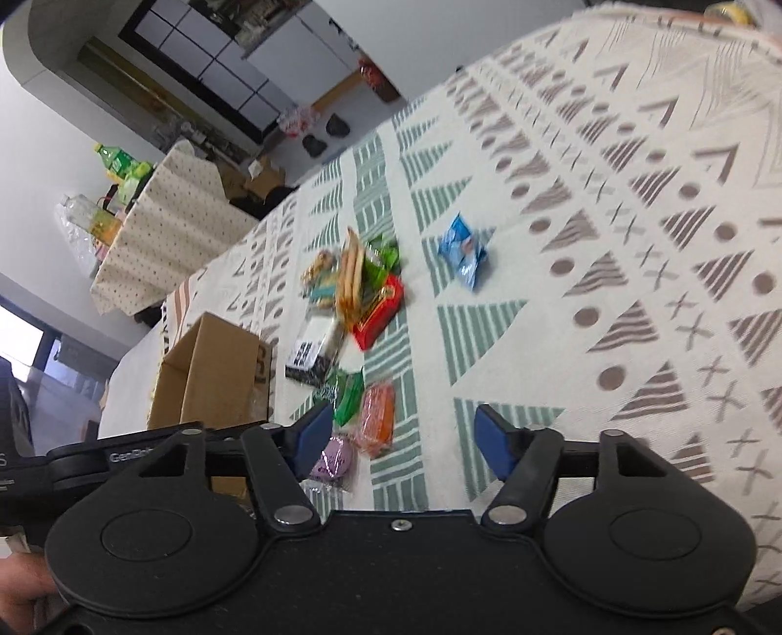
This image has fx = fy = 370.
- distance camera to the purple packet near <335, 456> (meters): 0.271
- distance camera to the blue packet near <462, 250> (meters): 0.285
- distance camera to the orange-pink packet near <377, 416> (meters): 0.274
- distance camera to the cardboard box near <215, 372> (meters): 0.337
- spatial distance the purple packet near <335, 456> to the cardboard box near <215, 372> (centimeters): 16.2
